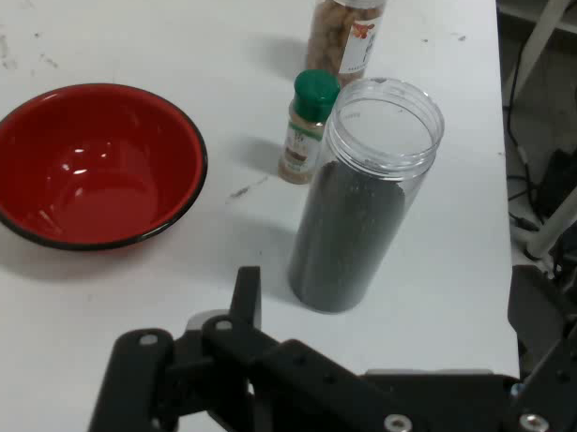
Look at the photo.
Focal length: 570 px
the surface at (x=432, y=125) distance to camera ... 307 mm
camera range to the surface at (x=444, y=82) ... 614 mm
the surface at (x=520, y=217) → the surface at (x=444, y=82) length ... 739 mm
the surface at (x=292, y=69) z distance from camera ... 592 mm
